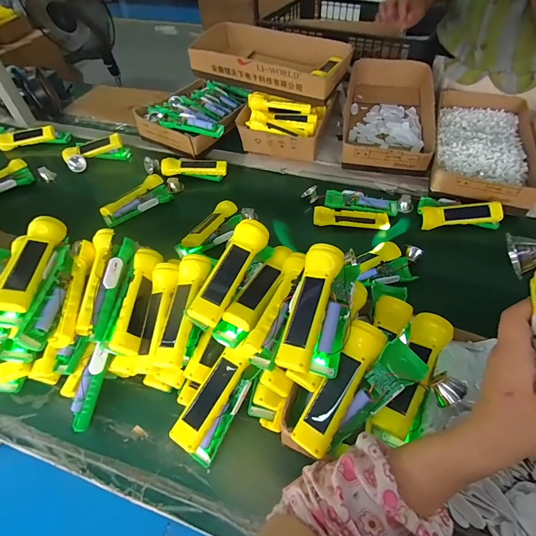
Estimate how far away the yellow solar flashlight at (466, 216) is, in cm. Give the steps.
Endpoints: (422, 219), (503, 210)
Actual size ≈ 18.0 cm
Apparent size = √((503 - 422)² + (219 - 210)²) = 81 px
Focal length ≈ 320 px
Distance = focal length × actual size / apparent size = 320 × 18.0 / 81 = 71.1 cm
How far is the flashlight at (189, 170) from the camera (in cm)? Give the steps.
Endpoints: (160, 166), (227, 171)
Actual size ≈ 17.5 cm
Apparent size = √((227 - 160)² + (171 - 166)²) = 67 px
Distance = focal length × actual size / apparent size = 320 × 17.5 / 67 = 83.6 cm
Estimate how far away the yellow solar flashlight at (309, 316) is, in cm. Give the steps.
Endpoints: (330, 244), (289, 370)
Actual size ≈ 16.7 cm
Apparent size = √((330 - 289)² + (370 - 244)²) = 133 px
Distance = focal length × actual size / apparent size = 320 × 16.7 / 133 = 40.2 cm
